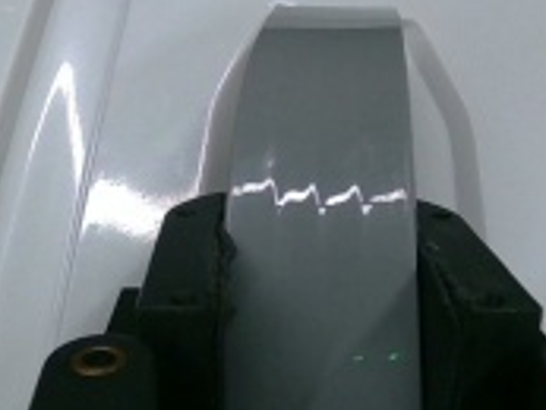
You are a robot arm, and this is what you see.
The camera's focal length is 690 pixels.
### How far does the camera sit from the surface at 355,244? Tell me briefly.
9.1 cm from the camera.

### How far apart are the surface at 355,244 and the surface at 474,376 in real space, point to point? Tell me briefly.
Somewhere around 2.3 cm.

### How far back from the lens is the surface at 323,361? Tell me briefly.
About 8.5 cm from the camera.

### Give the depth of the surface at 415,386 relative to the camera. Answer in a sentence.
It's about 8.4 cm away.

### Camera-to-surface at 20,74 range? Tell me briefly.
14.6 cm from the camera.

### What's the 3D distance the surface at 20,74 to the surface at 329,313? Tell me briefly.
Approximately 9.5 cm.

